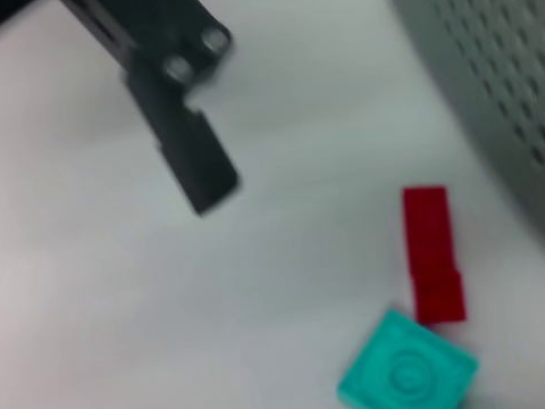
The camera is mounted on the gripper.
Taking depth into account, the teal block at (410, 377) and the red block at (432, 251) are 4.4 centimetres apart.
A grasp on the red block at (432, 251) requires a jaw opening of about 1.6 centimetres.
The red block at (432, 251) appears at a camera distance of 23.2 centimetres.
